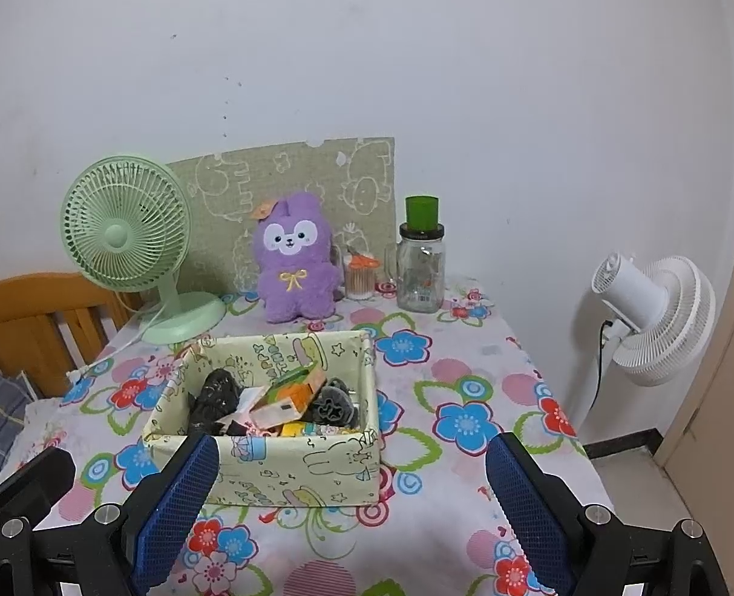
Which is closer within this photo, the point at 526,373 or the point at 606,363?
the point at 526,373

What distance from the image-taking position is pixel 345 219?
692 millimetres

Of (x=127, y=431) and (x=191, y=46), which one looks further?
(x=191, y=46)

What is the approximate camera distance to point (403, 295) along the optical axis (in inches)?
24.73

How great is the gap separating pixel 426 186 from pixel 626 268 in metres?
0.417

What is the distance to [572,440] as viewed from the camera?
34.9cm

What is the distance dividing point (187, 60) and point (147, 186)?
30.2 centimetres

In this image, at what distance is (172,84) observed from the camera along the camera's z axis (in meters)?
0.544

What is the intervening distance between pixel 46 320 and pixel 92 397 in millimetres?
484

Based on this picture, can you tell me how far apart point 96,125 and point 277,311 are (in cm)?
55.4

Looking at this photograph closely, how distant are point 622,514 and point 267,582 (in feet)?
4.111

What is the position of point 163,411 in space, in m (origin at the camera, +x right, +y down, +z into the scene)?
(-0.183, 0.099, 0.287)

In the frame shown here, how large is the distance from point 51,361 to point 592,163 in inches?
55.71

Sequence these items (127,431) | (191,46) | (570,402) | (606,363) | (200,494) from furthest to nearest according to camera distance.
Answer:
(570,402)
(606,363)
(191,46)
(127,431)
(200,494)

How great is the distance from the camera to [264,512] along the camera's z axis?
0.292m

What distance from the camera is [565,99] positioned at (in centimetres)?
59.5

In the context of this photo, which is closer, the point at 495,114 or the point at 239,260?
the point at 495,114

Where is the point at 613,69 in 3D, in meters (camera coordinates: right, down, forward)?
(0.528, -0.505, 0.557)

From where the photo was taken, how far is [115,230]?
0.429m

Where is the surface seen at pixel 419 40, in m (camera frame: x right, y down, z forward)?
(0.097, -0.464, 0.547)

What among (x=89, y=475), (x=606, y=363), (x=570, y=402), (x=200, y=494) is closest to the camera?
(x=200, y=494)

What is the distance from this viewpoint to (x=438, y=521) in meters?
0.280

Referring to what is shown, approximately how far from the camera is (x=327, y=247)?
0.625m
